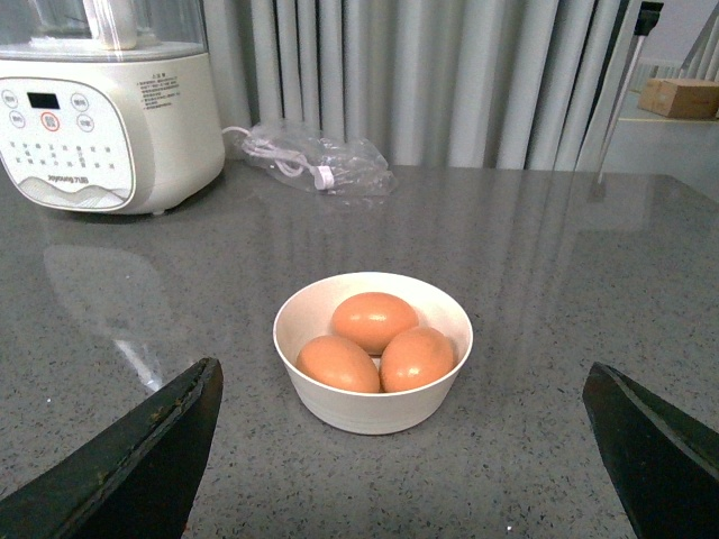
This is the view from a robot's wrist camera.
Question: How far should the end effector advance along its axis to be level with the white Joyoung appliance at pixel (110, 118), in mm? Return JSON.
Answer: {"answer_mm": 367}

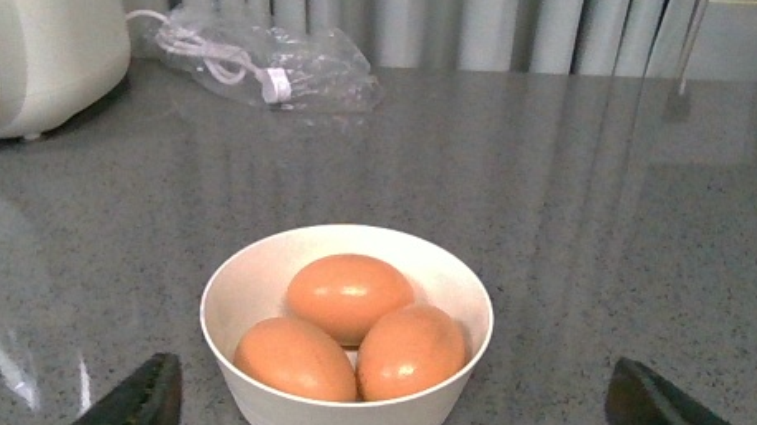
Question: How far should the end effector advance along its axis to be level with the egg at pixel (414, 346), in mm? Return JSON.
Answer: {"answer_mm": 118}

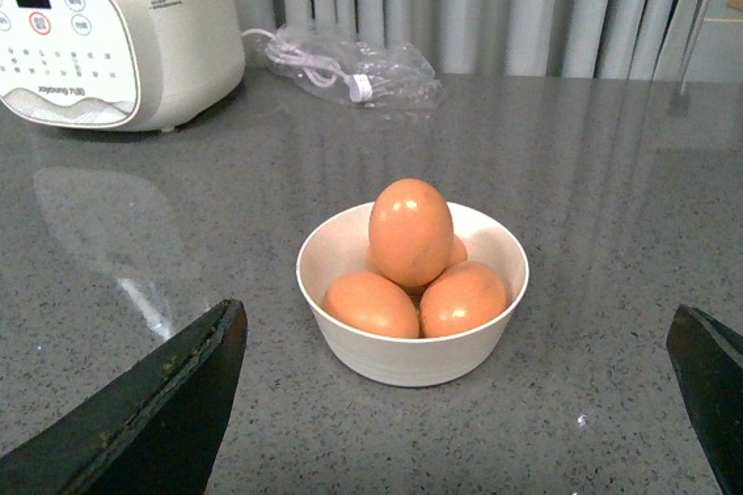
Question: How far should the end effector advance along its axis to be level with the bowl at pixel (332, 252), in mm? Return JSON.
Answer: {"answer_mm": 166}

